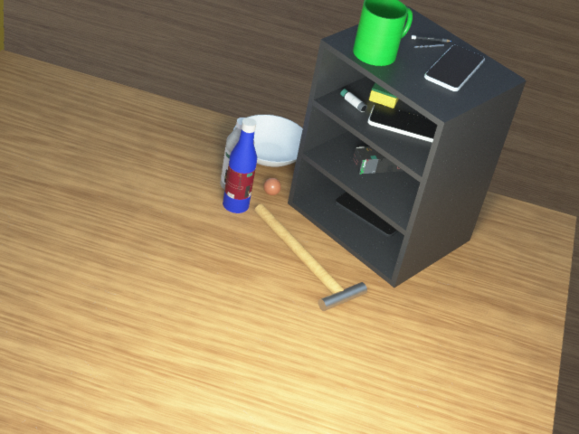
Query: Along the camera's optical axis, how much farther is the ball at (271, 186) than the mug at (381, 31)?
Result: 1.2 feet
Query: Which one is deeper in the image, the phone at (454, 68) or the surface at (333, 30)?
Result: the surface at (333, 30)
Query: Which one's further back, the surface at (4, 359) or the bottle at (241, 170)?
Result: the bottle at (241, 170)
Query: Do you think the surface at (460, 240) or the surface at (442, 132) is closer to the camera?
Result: the surface at (442, 132)
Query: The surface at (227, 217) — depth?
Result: 8.2 feet
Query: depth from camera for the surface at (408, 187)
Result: 7.9 feet
